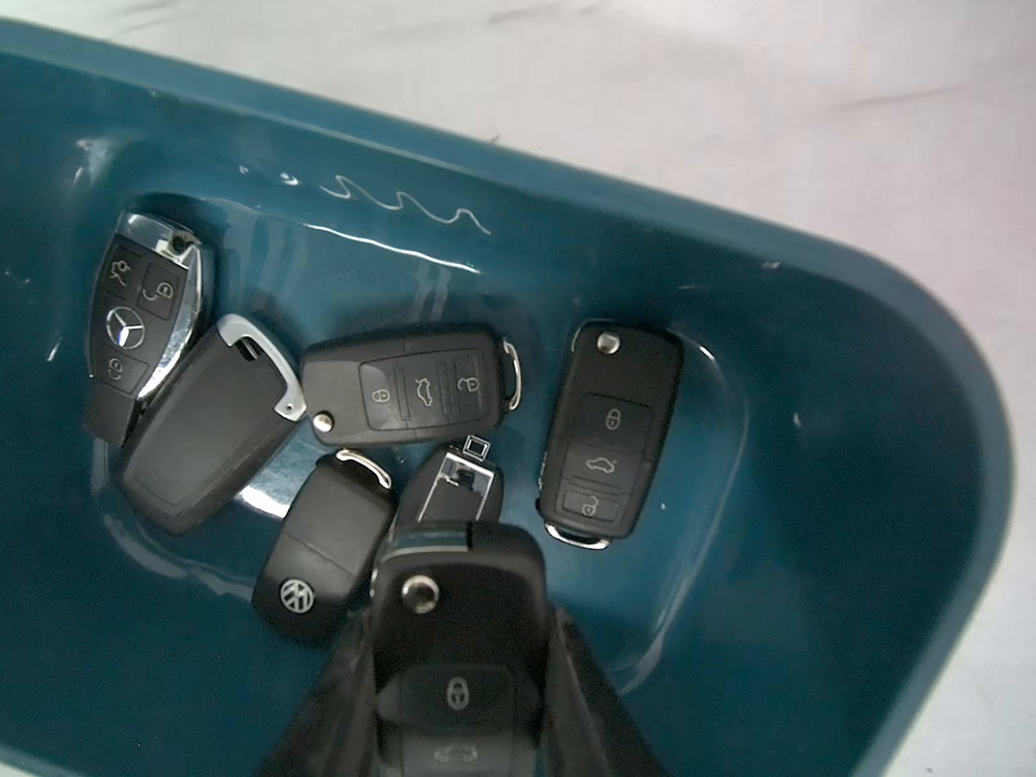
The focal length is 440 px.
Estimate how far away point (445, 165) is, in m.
0.078
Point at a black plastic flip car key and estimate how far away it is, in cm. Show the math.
Pixel: (211, 430)
Edge pixels: (138, 509), (279, 348)
Size in pixels = √((279 - 138)² + (509 - 348)²) = 214 px
Physical size ≈ 7.3 cm
Depth = focal length × physical size / size in pixels = 440 × 7.3 / 214 = 15.0 cm
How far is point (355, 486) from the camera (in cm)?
14.4
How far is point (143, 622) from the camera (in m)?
0.149
